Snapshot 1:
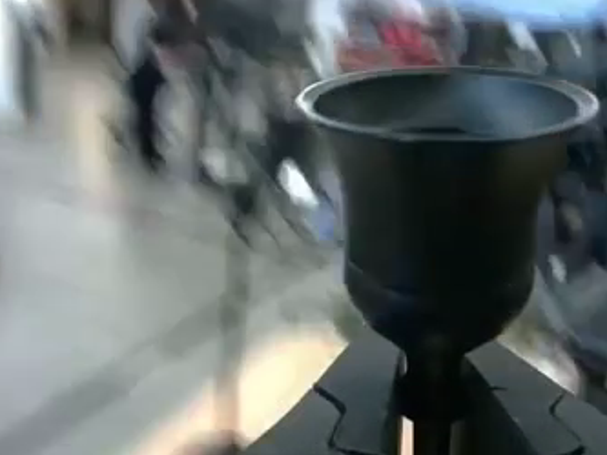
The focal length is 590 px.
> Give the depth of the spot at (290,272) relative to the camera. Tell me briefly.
Depth: 2.7 m.
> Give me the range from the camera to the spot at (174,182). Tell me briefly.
Around 3.5 m.
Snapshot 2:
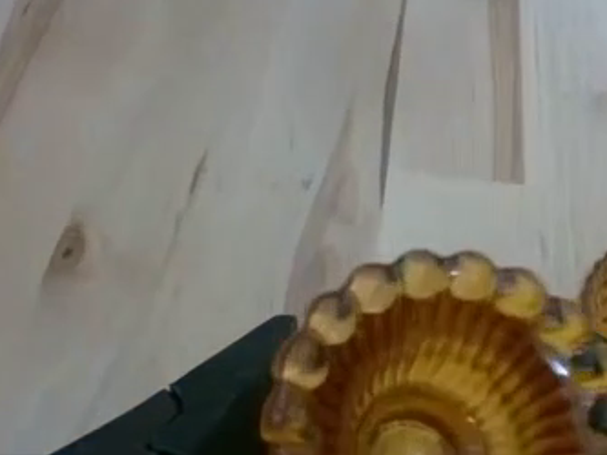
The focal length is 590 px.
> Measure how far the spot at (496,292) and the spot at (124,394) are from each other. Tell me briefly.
0.1 m
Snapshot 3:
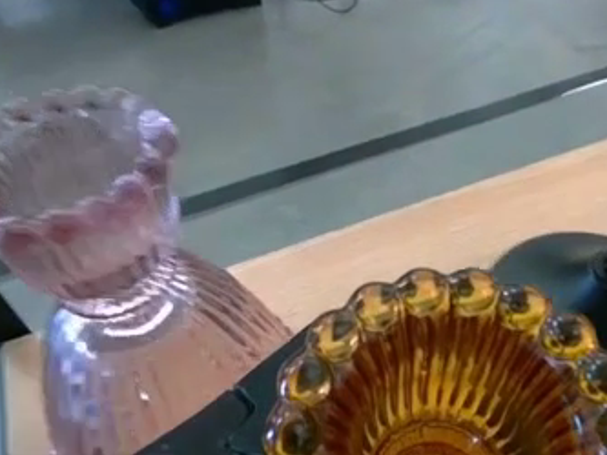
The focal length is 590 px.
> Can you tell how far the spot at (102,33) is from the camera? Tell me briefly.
About 2.4 m.
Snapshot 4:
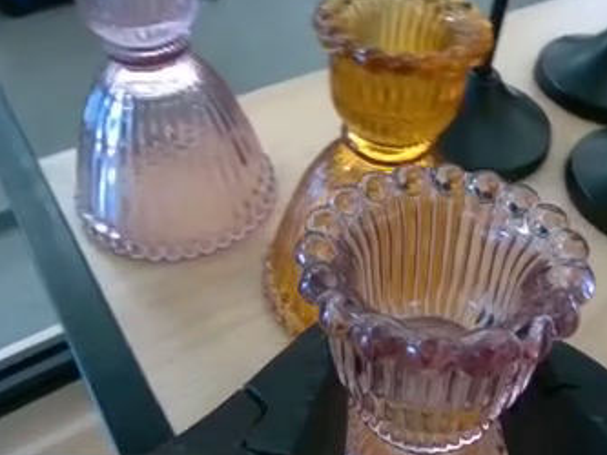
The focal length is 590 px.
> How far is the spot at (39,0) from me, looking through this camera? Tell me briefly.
Maybe 2.3 m.
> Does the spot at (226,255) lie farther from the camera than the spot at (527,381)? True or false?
true
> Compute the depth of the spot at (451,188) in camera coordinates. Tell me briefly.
Somewhere near 0.1 m.
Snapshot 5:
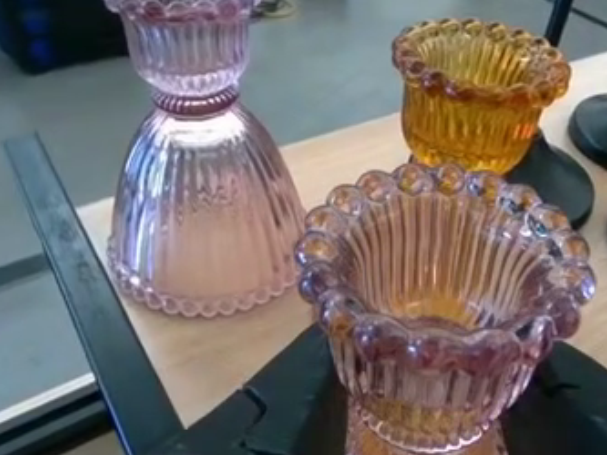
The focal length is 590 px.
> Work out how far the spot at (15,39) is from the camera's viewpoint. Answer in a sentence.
I'd estimate 2.3 m.
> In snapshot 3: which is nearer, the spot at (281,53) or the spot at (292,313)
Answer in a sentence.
That would be the spot at (292,313).
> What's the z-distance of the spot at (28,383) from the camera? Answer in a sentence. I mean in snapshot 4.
Its depth is about 0.3 m.
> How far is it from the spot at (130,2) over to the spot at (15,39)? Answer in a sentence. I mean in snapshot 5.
They're about 2.4 m apart.
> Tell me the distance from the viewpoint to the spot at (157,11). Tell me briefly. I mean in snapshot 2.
Looks like 0.2 m.
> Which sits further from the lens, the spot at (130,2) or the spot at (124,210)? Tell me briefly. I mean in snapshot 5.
the spot at (124,210)
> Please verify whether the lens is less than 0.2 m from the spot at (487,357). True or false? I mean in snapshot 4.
true
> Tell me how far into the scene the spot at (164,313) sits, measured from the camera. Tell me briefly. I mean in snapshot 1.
Looks like 2.3 m.
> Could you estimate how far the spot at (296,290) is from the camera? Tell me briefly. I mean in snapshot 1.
Approximately 2.6 m.
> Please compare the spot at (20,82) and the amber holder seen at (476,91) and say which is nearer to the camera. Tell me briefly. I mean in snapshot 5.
Should be the amber holder seen at (476,91).
